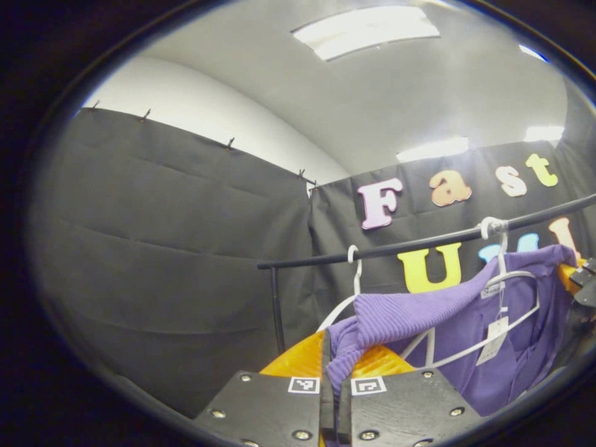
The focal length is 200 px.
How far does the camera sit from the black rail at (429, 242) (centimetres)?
23.0
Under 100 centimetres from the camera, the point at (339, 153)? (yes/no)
no
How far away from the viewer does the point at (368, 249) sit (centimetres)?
29.1
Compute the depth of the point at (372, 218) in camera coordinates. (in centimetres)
97.7
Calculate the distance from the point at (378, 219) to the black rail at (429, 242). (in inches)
30.1
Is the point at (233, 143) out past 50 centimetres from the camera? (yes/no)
yes
